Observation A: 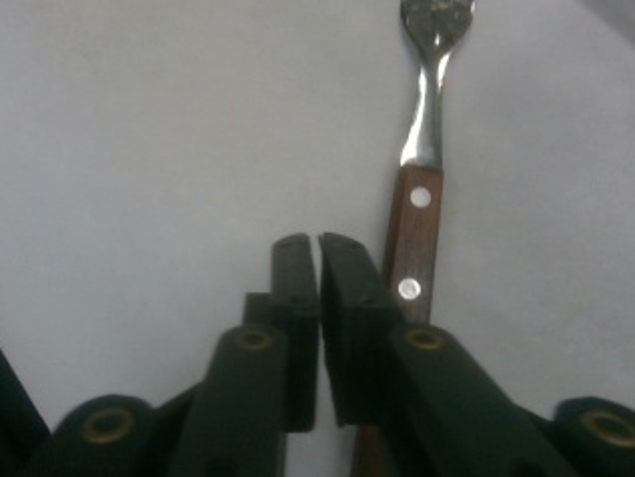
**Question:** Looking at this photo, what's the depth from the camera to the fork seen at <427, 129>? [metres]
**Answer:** 0.145

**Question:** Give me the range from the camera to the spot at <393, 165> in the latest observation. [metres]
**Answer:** 0.142

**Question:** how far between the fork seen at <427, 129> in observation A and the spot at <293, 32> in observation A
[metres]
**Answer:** 0.058

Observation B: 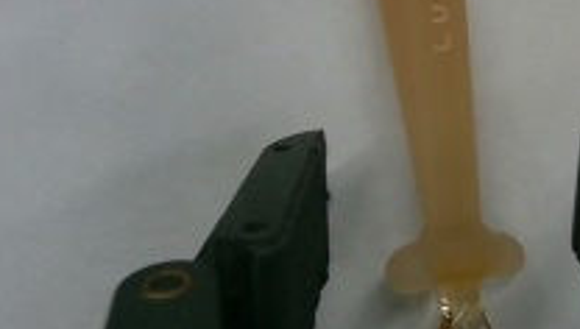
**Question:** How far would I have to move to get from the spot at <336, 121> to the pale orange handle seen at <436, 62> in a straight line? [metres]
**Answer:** 0.024

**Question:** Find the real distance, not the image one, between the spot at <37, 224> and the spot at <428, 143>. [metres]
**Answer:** 0.074

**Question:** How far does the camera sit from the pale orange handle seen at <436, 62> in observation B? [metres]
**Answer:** 0.110

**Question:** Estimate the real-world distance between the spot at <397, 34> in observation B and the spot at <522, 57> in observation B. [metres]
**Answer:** 0.031

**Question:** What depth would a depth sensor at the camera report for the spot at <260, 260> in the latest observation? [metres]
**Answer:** 0.068

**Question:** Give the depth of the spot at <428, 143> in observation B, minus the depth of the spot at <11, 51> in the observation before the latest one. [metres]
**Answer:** -0.040

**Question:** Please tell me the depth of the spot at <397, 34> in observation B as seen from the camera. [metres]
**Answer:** 0.113

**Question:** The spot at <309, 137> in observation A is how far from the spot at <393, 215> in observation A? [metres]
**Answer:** 0.038

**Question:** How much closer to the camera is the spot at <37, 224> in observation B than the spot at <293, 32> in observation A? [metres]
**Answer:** 0.029

